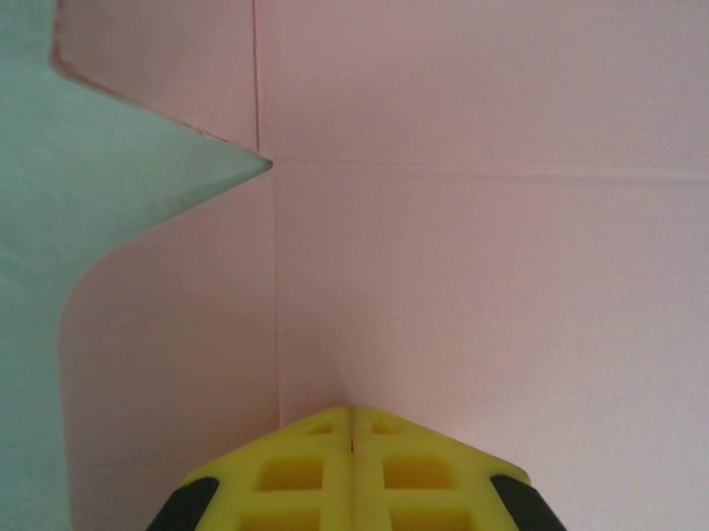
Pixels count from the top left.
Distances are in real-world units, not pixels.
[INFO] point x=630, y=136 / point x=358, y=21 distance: 6.8 cm
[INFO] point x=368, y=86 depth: 8.6 cm
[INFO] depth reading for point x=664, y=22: 9.8 cm
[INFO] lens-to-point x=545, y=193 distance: 9.7 cm
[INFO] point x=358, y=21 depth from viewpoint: 8.4 cm
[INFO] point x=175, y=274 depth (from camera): 8.4 cm
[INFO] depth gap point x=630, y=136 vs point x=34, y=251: 2.2 cm
